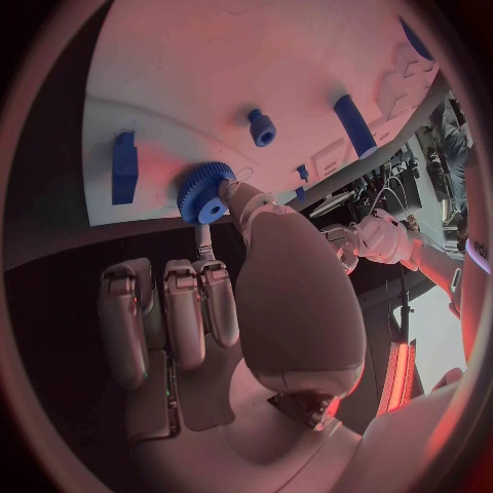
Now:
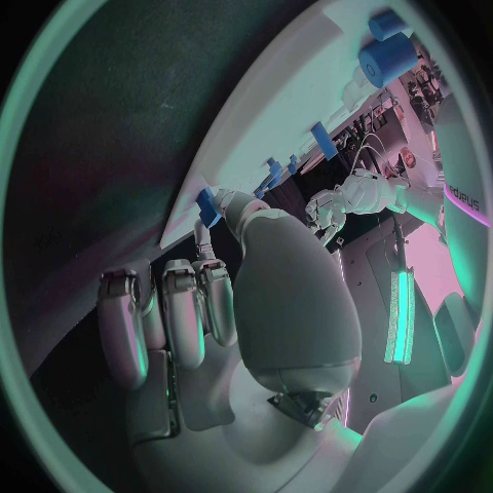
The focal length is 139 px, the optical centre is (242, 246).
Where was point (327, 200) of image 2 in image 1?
[339, 236]
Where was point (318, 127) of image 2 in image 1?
[349, 103]
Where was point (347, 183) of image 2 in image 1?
[365, 222]
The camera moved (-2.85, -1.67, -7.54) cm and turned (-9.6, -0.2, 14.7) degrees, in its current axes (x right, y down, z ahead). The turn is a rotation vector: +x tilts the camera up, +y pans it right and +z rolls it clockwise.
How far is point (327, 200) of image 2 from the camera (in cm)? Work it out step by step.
Match in image 1: (339, 236)
Lens distortion: too large to triangulate
Depth by eye ≈ 35.1 cm
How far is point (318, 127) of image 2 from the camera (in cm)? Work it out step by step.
Match in image 1: (349, 103)
Lens distortion: too large to triangulate
Depth by eye ≈ 12.7 cm
